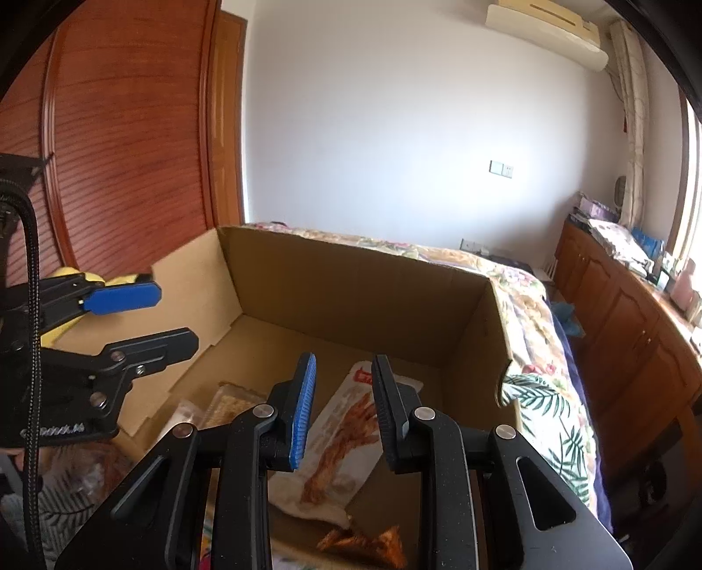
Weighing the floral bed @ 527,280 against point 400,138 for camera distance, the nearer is the floral bed @ 527,280.
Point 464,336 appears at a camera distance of 0.238 m.
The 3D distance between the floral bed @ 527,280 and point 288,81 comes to 1.864 m.
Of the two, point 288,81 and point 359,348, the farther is point 288,81.
